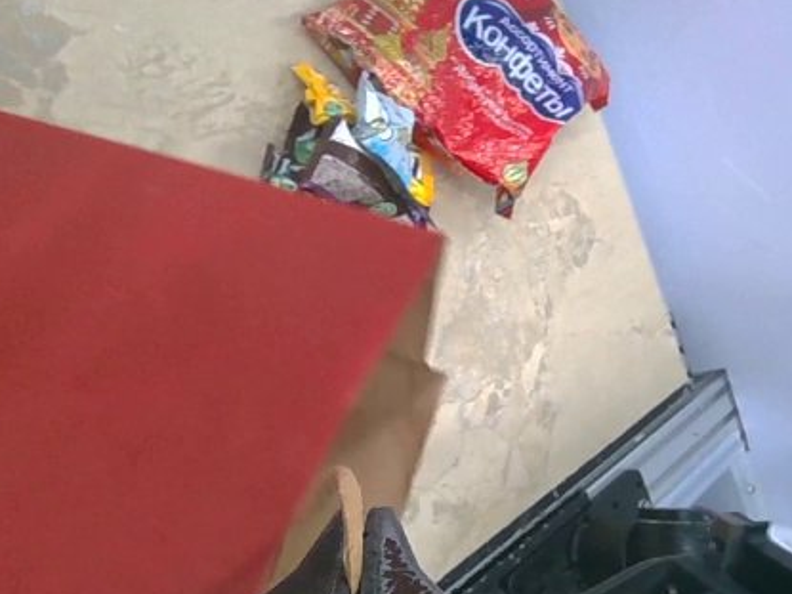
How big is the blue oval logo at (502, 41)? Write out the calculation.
Physical size: about 12.0 cm
Edge pixels: (460, 4), (581, 109)
Apparent size = sqrt((581 - 460)^2 + (109 - 4)^2) = 160 px
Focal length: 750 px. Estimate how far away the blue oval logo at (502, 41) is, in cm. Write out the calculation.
Depth = focal length * physical size / apparent size = 750 * 12.0 / 160 = 56.2 cm
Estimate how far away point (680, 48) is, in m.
0.708
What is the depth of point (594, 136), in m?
0.737
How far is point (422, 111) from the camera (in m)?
0.543
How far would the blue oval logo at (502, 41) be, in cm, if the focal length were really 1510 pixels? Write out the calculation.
Depth = focal length * physical size / apparent size = 1510 * 12.0 / 160 = 113.2 cm
